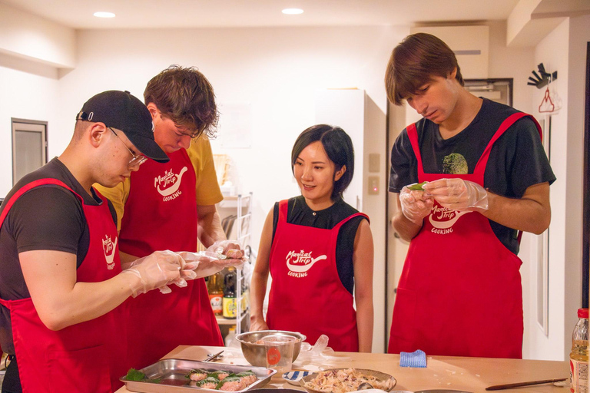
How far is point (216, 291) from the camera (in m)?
4.354
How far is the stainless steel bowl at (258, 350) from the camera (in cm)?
153.7
